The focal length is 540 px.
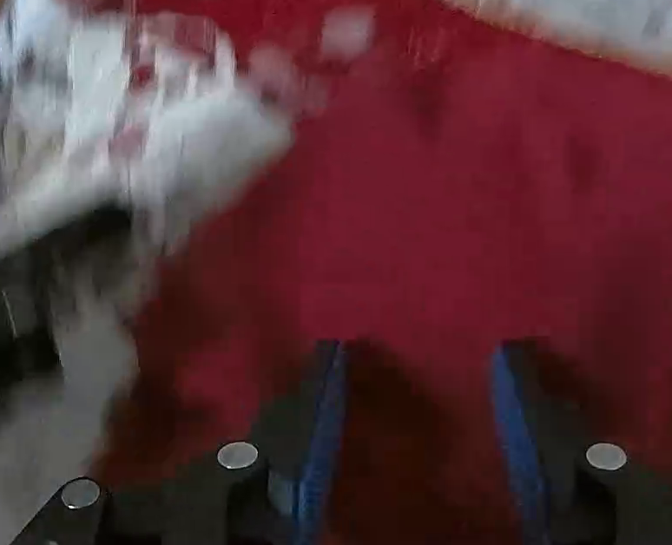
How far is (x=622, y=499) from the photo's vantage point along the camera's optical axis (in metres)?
0.065

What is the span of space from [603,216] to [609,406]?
0.195ft

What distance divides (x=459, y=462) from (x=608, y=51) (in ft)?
0.684

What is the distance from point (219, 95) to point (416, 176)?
120 millimetres

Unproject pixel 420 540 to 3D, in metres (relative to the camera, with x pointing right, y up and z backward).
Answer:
(0.019, -0.068, -0.122)

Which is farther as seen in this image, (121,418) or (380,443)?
(121,418)

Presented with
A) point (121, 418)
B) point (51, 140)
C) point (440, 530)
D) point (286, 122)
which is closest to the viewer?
point (440, 530)

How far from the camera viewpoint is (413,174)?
0.553 ft

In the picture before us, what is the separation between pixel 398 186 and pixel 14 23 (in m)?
0.335

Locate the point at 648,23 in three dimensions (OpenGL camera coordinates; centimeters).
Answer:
(14.3, 11.5, -19.7)

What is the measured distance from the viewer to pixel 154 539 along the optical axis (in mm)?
74

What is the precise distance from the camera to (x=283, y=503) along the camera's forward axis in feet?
0.261

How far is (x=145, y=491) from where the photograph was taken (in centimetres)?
8.3

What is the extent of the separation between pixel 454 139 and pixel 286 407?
0.372ft

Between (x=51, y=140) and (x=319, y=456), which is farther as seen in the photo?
(x=51, y=140)

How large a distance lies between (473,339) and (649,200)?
0.241ft

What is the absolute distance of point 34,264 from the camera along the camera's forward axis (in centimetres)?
13.9

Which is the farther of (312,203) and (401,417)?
(312,203)

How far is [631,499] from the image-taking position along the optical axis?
0.213ft

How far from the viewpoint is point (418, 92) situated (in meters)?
0.191

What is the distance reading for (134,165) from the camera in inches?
9.01

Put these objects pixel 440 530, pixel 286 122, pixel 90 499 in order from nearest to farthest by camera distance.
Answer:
pixel 90 499
pixel 440 530
pixel 286 122

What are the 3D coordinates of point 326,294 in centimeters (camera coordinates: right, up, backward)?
(-0.3, -0.6, -15.6)
